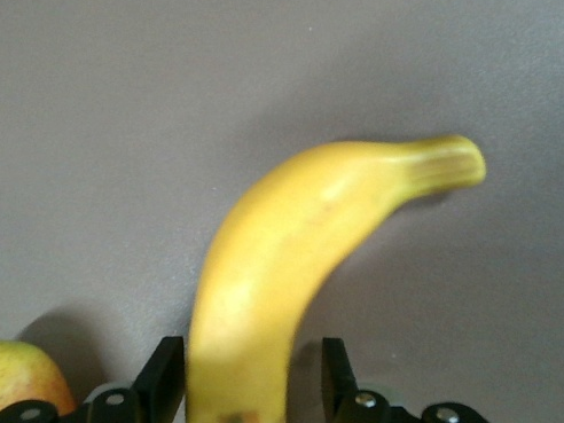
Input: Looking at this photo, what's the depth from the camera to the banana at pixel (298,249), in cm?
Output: 13
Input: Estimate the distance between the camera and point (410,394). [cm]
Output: 16
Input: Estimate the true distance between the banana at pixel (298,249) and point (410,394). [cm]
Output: 7
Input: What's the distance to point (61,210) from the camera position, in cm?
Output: 18
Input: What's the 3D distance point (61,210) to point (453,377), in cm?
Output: 16
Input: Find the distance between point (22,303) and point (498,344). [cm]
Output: 18
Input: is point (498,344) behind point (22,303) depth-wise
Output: no
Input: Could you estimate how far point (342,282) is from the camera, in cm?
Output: 16
